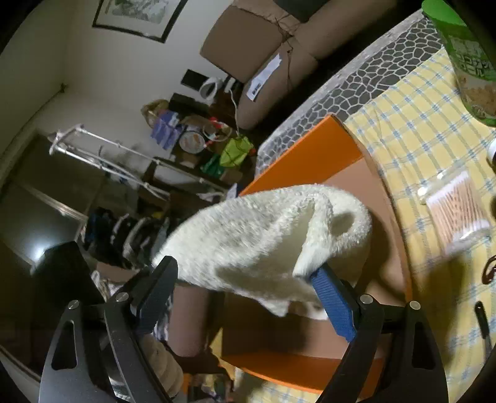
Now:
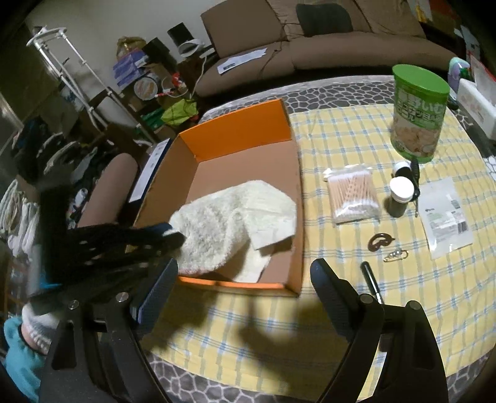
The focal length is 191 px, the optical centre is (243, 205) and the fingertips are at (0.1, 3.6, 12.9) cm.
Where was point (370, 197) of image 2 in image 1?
[479, 214]
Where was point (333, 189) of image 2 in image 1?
[436, 216]
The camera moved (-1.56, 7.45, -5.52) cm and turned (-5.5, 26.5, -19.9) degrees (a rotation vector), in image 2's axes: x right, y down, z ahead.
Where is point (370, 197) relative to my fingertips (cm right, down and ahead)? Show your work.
In image 1: (479, 214)
Lens distortion: too large to triangulate
Depth ≈ 21.0 cm
Right of the camera ≈ 16.7 cm
Down from the camera ≈ -1.0 cm
From the fingertips = (right, down, depth) - fingertips = (16.7, -1.0, 21.0) - (0.1, 3.6, 12.9) = (16.6, -4.6, 8.1) cm
Would the fingertips close on that exact spot? no
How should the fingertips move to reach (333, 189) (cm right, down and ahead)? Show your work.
In image 1: (436, 216)
Lens distortion: too large to triangulate
Depth ≈ 25.1 cm
Right of the camera ≈ 12.8 cm
Down from the camera ≈ -2.3 cm
From the fingertips = (right, down, depth) - fingertips = (12.8, -2.3, 25.1) - (0.1, 3.6, 12.9) = (12.7, -5.9, 12.2) cm
Would the fingertips close on that exact spot? no
